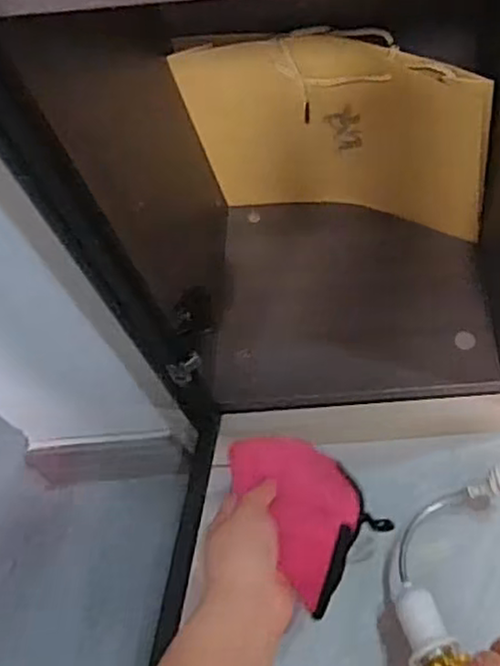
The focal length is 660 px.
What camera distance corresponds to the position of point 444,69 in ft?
1.75

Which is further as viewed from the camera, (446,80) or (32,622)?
(32,622)

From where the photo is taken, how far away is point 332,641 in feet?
2.00

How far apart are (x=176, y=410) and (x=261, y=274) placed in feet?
0.69

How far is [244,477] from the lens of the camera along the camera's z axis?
0.53 meters

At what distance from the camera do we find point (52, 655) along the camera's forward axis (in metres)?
0.71

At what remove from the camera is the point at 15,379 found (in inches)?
24.77

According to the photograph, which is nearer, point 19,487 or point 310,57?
point 310,57

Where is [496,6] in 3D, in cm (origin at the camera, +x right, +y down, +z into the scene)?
(22.2, -29.5, 55.3)

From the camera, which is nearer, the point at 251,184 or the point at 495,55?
the point at 495,55

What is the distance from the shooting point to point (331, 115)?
655 millimetres

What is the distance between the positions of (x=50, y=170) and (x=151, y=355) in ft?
0.66

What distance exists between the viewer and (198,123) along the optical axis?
0.68 metres

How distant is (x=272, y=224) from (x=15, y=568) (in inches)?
17.67

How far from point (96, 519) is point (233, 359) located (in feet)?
0.73

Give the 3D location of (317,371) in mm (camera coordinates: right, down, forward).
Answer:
(75, 39, 699)

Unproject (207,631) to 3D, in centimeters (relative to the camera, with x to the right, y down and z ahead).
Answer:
(-2.1, 17.3, 40.8)

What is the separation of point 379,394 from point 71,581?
1.203 ft

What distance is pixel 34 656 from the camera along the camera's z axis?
708mm

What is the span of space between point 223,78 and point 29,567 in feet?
1.70

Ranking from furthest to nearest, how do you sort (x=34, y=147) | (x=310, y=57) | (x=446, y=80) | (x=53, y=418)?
(x=53, y=418) > (x=310, y=57) > (x=446, y=80) > (x=34, y=147)

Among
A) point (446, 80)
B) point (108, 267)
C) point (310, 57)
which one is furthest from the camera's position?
point (310, 57)

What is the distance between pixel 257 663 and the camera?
1.346 feet
